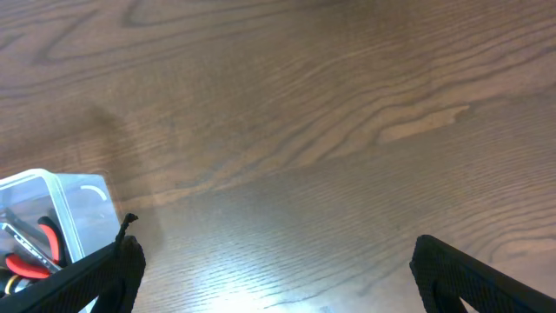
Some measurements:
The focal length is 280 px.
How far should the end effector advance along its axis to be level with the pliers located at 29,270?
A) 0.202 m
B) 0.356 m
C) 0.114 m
A)
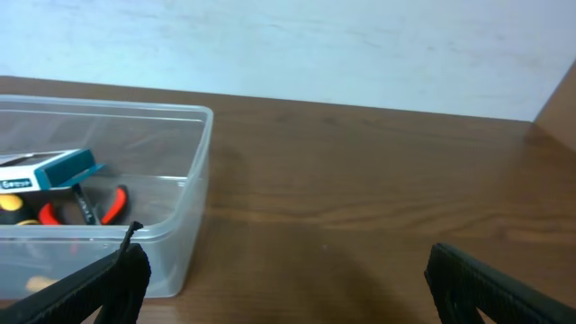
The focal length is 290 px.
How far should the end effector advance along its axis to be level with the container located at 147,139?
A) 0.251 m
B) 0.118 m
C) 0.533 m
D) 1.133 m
A)
